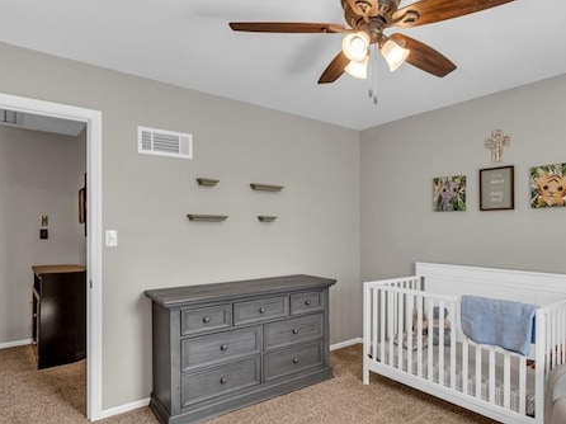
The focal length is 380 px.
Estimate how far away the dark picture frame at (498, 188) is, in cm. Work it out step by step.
Endpoints: (495, 166), (495, 210)
Actual size ≈ 35.9 cm
Size in the image = 210 - 166 = 44 px
Distance = focal length × actual size / size in the image = 380 × 35.9 / 44 = 310.0 cm
